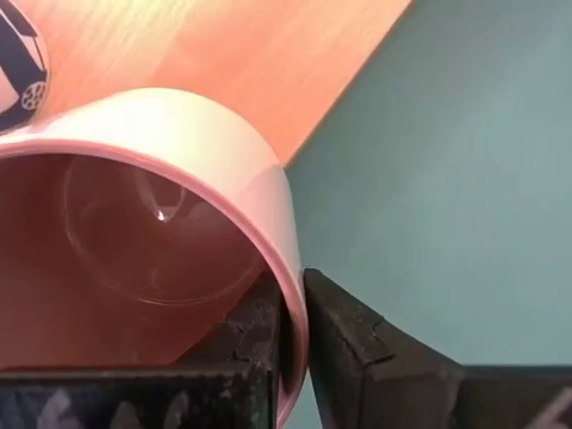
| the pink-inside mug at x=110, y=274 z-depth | 142 mm |
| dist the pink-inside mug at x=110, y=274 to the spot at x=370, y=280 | 136 mm |
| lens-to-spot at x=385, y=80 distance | 202 mm |
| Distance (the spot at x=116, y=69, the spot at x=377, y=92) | 128 mm |
